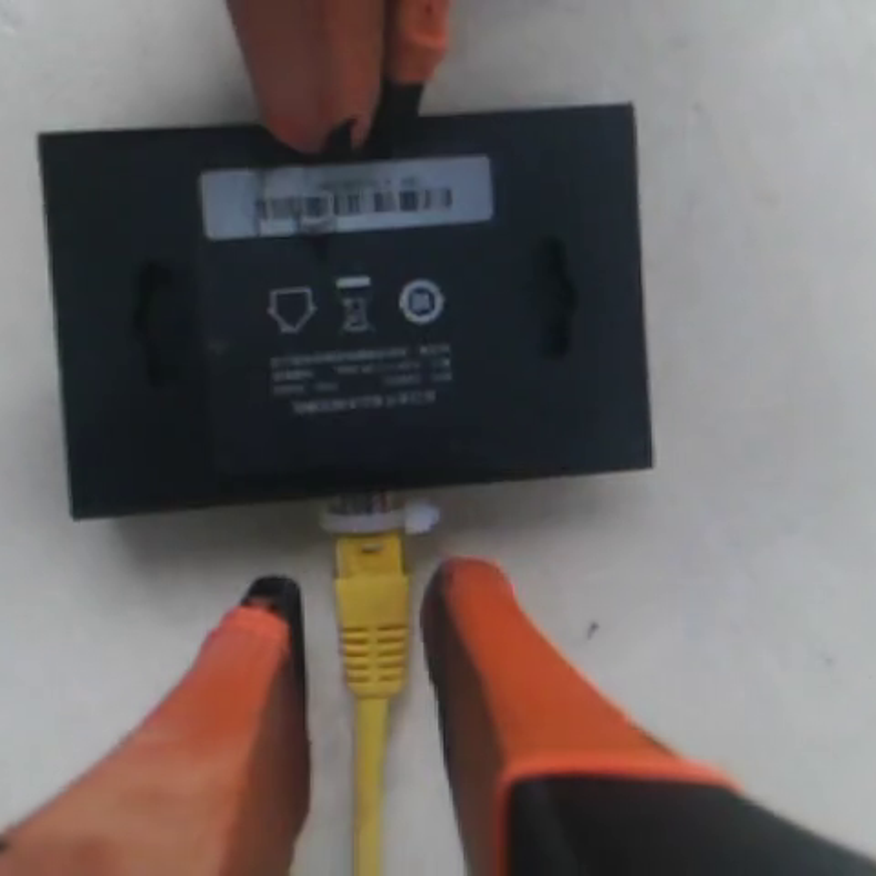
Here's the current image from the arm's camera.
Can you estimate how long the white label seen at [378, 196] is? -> approximately 0.042 meters
